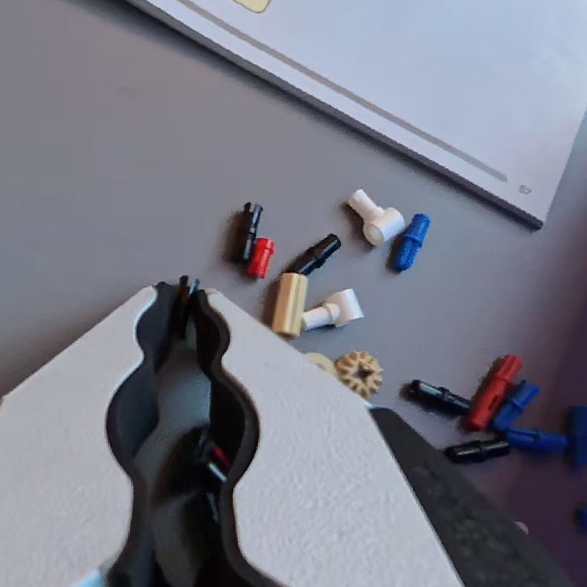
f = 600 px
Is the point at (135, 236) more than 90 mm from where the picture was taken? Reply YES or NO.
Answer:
YES
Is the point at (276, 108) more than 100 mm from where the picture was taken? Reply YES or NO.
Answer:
YES
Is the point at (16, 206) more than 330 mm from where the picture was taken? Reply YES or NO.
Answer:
NO
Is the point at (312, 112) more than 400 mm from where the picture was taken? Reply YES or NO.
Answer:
NO
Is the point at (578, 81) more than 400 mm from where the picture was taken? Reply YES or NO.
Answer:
NO
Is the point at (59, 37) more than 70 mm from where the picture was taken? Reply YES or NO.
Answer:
YES
